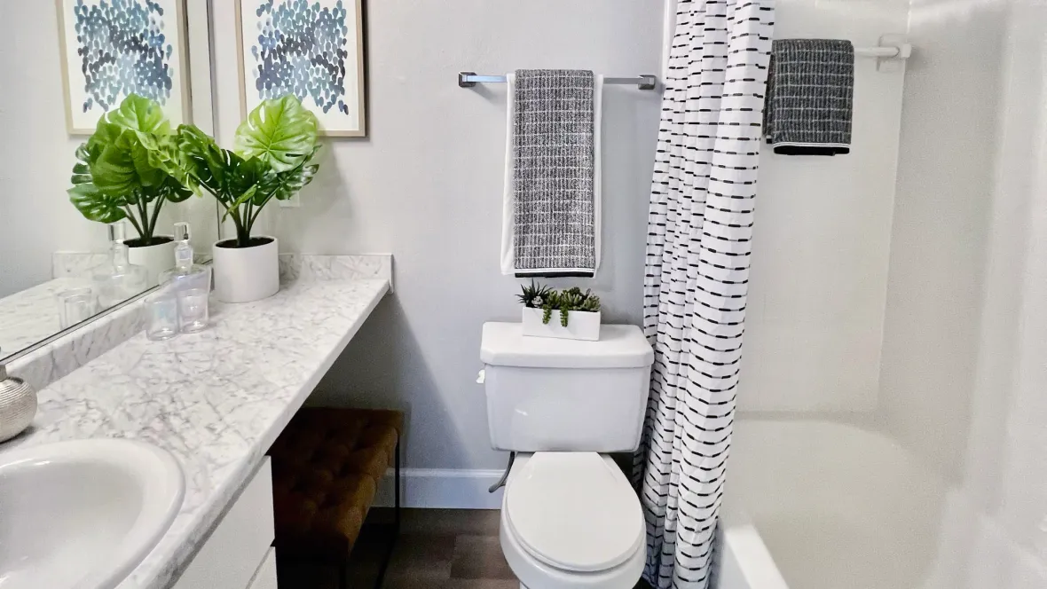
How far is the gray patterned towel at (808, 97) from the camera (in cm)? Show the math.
Opposite edges: (808, 38), (808, 155)
Physical size ≈ 30.6 cm
Size in the image = 155 - 38 = 117 px
Focal length ≈ 720 px
Depth = focal length × physical size / size in the image = 720 × 30.6 / 117 = 188.3 cm
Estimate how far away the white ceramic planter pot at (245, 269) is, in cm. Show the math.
Opposite edges: (213, 268), (279, 268)
Physical size ≈ 17.7 cm
Size in the image = 279 - 213 = 66 px
Depth = focal length × physical size / size in the image = 720 × 17.7 / 66 = 193.1 cm
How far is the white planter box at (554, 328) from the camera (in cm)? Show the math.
Opposite edges: (521, 321), (600, 327)
Physical size ≈ 22.1 cm
Size in the image = √((600 - 521)² + (327 - 321)²) = 79 px
Depth = focal length × physical size / size in the image = 720 × 22.1 / 79 = 201.4 cm
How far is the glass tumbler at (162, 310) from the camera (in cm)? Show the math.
Opposite edges: (161, 287), (163, 339)
Physical size ≈ 11.9 cm
Size in the image = √((163 - 161)² + (339 - 287)²) = 52 px
Depth = focal length × physical size / size in the image = 720 × 11.9 / 52 = 164.8 cm
